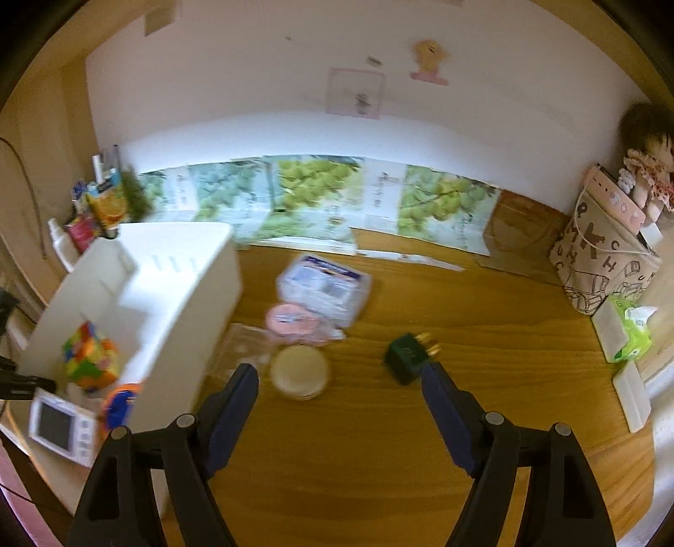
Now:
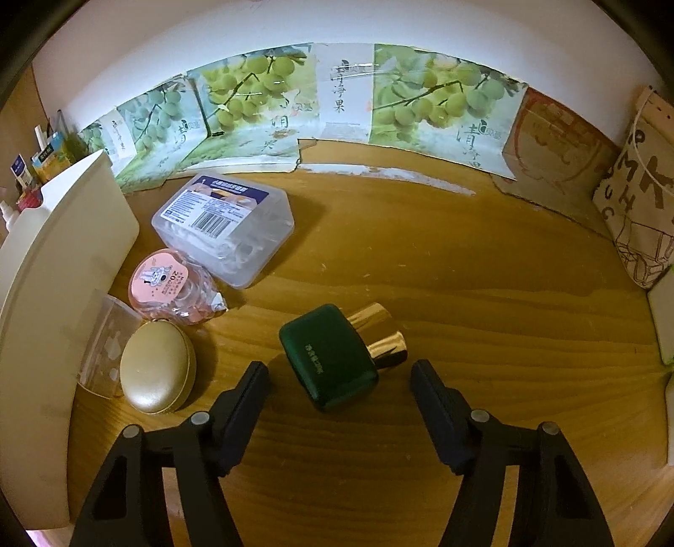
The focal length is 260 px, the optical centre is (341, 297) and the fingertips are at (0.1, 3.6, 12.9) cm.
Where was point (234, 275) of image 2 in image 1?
[345, 320]
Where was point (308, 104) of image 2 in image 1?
[355, 200]
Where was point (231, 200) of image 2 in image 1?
[339, 277]
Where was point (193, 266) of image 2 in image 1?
[315, 314]
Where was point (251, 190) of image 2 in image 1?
[350, 272]
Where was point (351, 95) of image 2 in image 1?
[386, 197]
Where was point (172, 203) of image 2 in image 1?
[291, 272]
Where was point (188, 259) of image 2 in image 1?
[309, 309]
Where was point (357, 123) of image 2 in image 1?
[387, 216]
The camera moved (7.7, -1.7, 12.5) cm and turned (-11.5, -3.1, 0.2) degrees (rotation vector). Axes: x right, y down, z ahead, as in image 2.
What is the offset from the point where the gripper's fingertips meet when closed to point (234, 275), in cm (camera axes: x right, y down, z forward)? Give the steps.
In image 1: (345, 320)
Lens distortion: small
Without the rotation = (345, 320) rotated by (11.5, 3.1, -0.2) degrees = (359, 268)
Shift in x = 359 - 234 = 125 px
Pixels from centre = 359 - 341 = 18 px
Depth = (focal length * move right - pixels from centre * move ahead) / shift = (260 * 7.7 - 18 * 12.5) / 125 = (2002 - 225) / 125 = 1777 / 125 = 14.2 cm
Right of the camera: about -6.2 cm
Down from the camera: about -1.2 cm
Offset = (right, down, depth) - fingertips = (-6.2, -1.2, 14.2) - (0.1, 3.6, 12.9) = (-6.3, -4.8, 1.3) cm
If I closed now, would that point be between the fingertips? no
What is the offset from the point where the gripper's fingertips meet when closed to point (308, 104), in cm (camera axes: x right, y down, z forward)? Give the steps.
In image 1: (355, 200)
Lens distortion: too large to triangulate
Depth by eye: about 22.1 cm
Right of the camera: about -3.5 cm
Down from the camera: about -20.8 cm
Offset = (right, down, depth) - fingertips = (-3.5, -20.8, 22.1) - (0.1, 3.6, 12.9) = (-3.6, -24.4, 9.2) cm
If I closed now, would that point be between the fingertips? no
